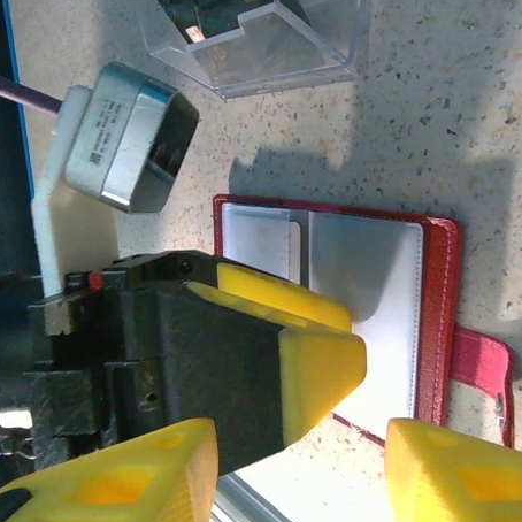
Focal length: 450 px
in this photo, which way does the card holder at column 373, row 292 have to slide to end up at the box at column 270, row 40: right or left?
Answer: left
If the robot picked up the card holder at column 373, row 292 and carried it over to the box at column 270, row 40, would it move up or down in the image?
Answer: up
Is a 6 inches forward movement of the gripper going to overshoot the card holder at column 373, row 292 with the fingertips? (Y/N)
Answer: Y
